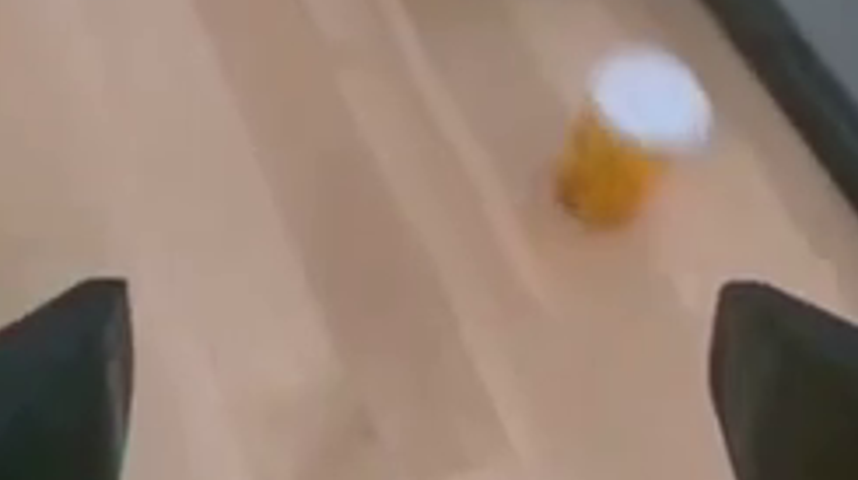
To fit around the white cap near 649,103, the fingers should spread 0.043 metres.
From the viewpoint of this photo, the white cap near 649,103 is 0.433 metres away.
